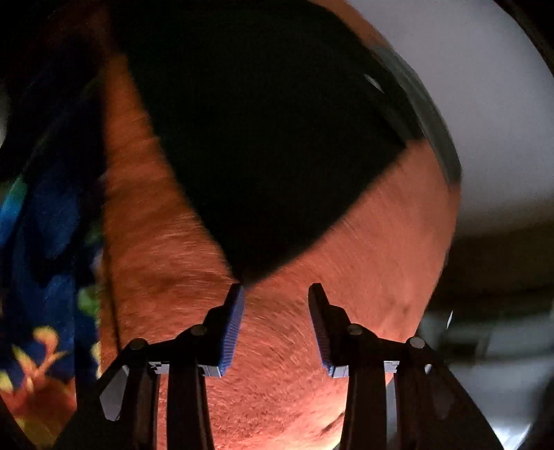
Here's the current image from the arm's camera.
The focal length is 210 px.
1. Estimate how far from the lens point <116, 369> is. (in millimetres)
Depth: 48 mm.
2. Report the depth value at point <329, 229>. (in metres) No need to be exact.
I'd estimate 0.20 m.
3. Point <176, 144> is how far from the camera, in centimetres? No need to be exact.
Looks like 13 cm.
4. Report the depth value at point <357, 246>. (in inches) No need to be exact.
Roughly 9 in from the viewpoint.
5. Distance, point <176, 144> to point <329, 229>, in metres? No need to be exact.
Roughly 0.15 m in a straight line.
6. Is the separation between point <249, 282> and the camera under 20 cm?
Yep
